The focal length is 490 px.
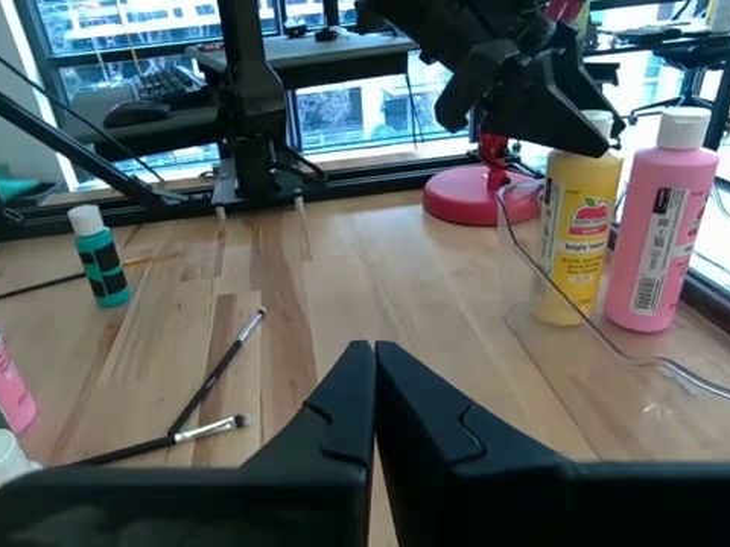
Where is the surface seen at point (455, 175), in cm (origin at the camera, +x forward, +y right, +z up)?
(67.0, 12.0, 13.1)

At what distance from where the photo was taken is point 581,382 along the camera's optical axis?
0.358 metres

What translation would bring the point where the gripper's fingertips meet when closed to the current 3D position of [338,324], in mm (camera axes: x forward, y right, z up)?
(324, -27, -26)

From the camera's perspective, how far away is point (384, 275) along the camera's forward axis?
504 millimetres

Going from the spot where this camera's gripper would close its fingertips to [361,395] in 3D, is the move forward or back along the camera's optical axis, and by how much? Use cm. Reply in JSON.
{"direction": "back", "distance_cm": 3.4}

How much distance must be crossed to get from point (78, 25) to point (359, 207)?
328.9 centimetres

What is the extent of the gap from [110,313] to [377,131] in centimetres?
323.8

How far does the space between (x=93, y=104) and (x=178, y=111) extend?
240 mm

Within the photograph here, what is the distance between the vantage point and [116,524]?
0.034 metres

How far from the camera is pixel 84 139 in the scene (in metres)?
0.852

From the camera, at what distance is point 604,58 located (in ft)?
9.786

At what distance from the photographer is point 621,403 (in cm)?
33.8

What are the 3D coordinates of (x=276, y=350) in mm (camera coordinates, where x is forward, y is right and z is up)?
(405, -74, -64)

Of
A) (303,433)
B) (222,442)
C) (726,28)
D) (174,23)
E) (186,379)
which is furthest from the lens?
(174,23)

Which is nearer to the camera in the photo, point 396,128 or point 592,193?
point 592,193

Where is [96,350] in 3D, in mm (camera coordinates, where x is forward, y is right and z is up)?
(416, -236, -67)

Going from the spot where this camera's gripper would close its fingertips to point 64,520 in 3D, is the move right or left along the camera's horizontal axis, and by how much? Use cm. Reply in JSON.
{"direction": "left", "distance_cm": 2.4}

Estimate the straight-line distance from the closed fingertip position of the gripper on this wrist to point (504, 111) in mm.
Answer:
266

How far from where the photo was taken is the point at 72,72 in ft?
10.076

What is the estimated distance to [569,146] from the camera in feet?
1.092

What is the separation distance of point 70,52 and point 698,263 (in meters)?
3.662

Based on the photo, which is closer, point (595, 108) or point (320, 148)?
point (595, 108)

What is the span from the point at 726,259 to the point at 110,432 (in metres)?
0.545

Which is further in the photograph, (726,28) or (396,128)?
(396,128)

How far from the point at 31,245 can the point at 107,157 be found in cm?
31.7

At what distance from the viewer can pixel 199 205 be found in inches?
26.38

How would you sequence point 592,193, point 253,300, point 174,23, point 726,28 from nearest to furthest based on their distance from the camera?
point 592,193
point 253,300
point 726,28
point 174,23
